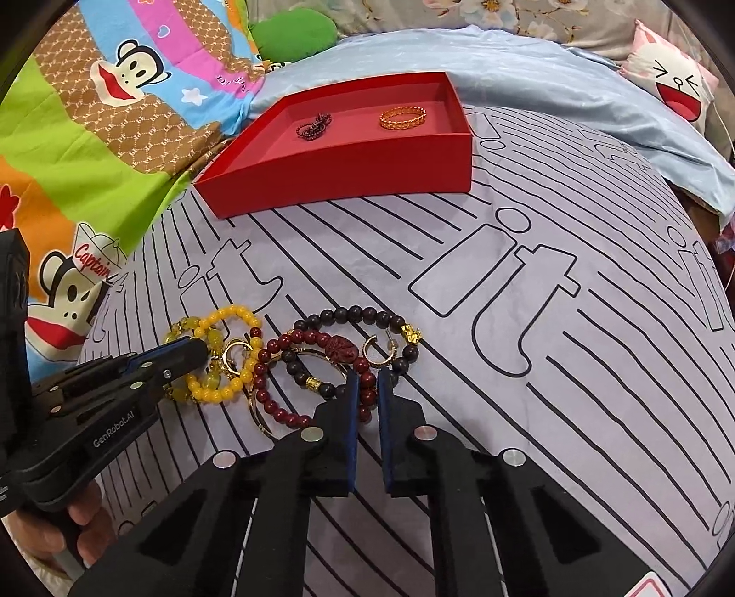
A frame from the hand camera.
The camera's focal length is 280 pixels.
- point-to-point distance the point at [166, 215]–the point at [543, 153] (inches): 18.1
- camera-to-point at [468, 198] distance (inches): 7.5
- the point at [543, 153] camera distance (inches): 8.2
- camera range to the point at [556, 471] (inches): 3.6
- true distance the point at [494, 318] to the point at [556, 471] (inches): 3.4
